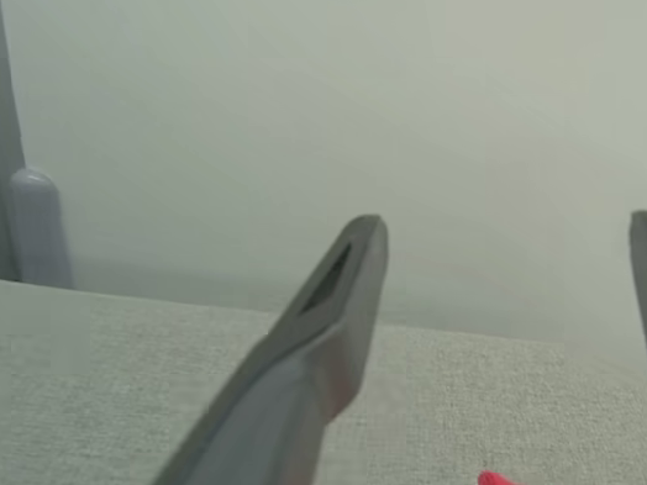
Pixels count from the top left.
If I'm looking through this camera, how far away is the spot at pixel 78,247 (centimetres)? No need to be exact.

72 cm

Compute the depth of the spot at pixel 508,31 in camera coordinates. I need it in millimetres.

496 mm

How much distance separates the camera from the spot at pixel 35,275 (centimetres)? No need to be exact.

74 cm

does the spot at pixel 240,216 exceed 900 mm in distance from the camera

No

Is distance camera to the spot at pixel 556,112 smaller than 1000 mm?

Yes

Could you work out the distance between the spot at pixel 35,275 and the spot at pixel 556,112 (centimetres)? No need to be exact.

57 cm

